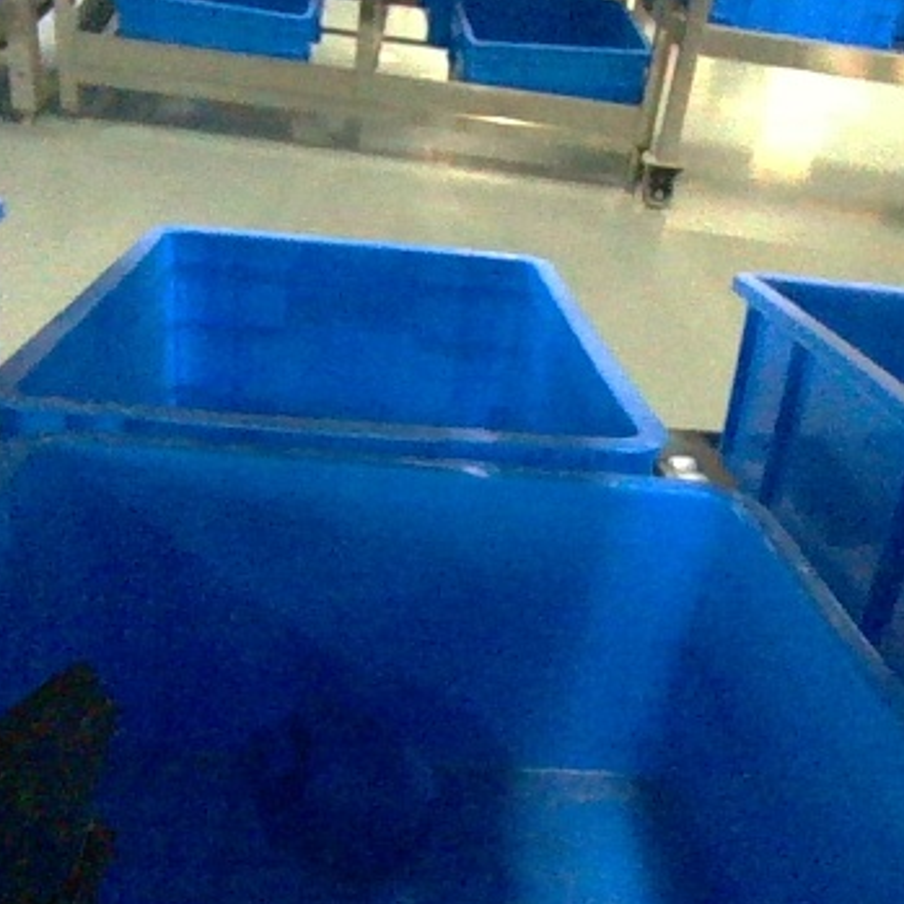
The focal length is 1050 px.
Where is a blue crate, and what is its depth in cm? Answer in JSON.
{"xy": [268, 340], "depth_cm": 86.7}
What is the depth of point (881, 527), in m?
0.640
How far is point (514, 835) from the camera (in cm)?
47.0
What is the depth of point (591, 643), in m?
0.483
